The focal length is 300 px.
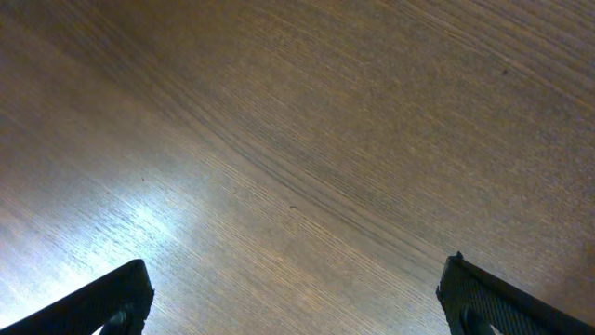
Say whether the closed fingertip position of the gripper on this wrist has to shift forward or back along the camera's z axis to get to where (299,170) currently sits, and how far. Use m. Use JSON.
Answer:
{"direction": "forward", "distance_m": 0.164}

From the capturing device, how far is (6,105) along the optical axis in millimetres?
333

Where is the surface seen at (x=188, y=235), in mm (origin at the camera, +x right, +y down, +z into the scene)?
(-108, 65, 292)

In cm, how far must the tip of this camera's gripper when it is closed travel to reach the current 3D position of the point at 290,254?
17.9

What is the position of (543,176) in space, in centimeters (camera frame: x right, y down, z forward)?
(17.7, 0.6, 21.6)

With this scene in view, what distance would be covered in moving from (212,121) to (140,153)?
8.5 cm

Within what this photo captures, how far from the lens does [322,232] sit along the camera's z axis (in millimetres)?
260

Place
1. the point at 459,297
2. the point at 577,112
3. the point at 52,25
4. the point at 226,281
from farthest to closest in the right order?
the point at 52,25, the point at 226,281, the point at 577,112, the point at 459,297

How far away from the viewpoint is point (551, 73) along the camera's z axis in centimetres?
20.9

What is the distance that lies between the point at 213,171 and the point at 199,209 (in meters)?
0.040

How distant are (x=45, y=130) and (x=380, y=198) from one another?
0.356 m

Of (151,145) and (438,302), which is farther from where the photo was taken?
(151,145)

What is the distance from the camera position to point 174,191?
0.291 m

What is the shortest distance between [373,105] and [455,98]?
0.060 m

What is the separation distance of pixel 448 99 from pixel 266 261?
0.203 m

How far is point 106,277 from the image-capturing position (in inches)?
3.09

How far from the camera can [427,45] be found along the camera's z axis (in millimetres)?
227

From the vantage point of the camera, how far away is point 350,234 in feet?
0.834

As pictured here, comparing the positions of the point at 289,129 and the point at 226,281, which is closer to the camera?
the point at 289,129

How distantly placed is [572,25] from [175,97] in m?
0.314

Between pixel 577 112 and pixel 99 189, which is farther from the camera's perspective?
pixel 99 189

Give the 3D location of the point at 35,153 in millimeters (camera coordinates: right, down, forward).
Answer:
(-291, -17, 329)

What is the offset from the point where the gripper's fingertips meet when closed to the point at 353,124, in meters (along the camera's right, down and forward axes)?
(0.045, -0.070, 0.150)

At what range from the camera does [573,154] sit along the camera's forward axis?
21.1cm

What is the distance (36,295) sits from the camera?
1.150 feet

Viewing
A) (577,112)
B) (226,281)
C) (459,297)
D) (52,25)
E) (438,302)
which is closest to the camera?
(459,297)

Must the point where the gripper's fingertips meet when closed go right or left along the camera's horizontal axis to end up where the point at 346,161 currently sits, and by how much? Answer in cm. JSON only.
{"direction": "right", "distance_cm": 4.0}
